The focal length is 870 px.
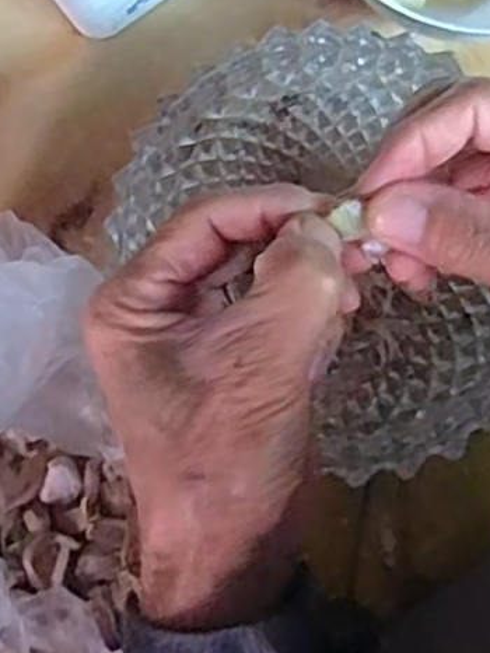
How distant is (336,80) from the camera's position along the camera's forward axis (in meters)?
0.382

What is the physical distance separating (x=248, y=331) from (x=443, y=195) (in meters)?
0.071

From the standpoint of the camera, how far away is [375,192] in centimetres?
25.9

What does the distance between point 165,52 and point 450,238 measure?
0.685 feet

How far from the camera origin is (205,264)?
0.275m

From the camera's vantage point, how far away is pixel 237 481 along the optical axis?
0.841 ft

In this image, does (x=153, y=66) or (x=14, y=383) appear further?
(x=153, y=66)

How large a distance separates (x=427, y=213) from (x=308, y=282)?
0.142ft

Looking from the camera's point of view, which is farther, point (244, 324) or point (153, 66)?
point (153, 66)

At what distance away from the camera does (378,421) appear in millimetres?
371

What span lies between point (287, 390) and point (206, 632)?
2.76 inches

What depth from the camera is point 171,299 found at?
0.272m

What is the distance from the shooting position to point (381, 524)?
0.383 m

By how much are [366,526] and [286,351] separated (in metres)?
0.159

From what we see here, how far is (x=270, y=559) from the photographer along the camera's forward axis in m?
0.273

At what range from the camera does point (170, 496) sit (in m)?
0.261

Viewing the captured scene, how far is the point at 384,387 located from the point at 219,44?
7.03 inches

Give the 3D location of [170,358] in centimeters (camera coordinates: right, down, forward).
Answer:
(-2.2, 0.8, 26.2)

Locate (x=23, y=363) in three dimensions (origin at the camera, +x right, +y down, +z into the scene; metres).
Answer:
(-0.062, 0.009, 0.248)

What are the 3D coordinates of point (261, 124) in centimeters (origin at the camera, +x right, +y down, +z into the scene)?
(0.7, -9.2, 38.5)
